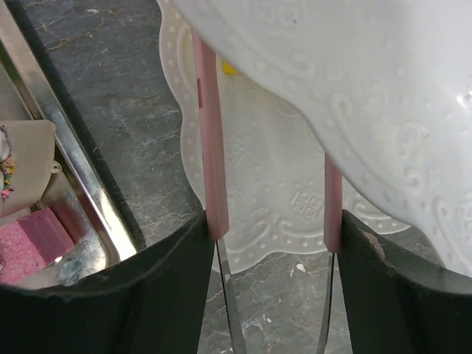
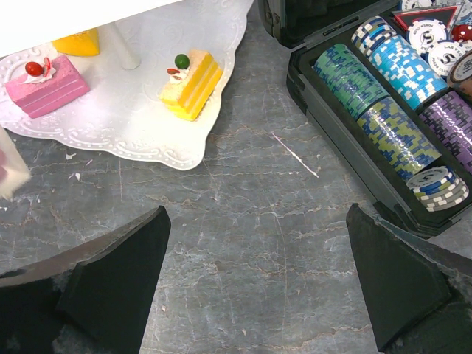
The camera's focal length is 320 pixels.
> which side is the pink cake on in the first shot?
left
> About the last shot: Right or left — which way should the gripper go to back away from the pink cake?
right
